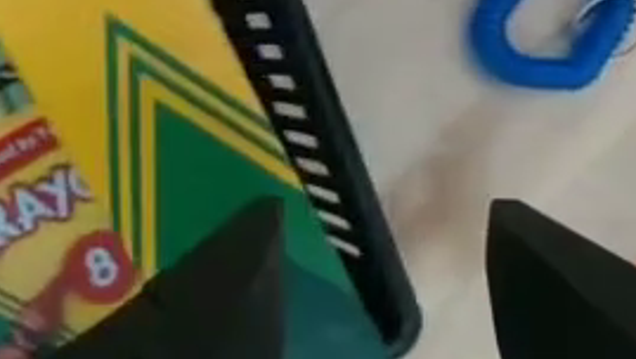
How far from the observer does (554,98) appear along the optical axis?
0.240 metres

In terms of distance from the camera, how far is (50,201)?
6.38 inches

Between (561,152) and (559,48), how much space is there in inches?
1.32

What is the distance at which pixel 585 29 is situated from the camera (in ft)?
0.778

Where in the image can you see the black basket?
[254,90]

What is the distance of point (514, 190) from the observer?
0.796 feet

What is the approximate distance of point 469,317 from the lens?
0.815 feet

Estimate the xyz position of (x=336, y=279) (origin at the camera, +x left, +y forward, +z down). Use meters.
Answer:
(-0.004, 0.149, 0.019)

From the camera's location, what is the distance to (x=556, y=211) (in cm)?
25.1

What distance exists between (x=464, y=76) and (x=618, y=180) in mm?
72

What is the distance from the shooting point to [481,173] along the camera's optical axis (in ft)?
0.776

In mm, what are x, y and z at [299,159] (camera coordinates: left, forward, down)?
(4, 166, -5)

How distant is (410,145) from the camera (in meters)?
0.225

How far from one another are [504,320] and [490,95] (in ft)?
0.464
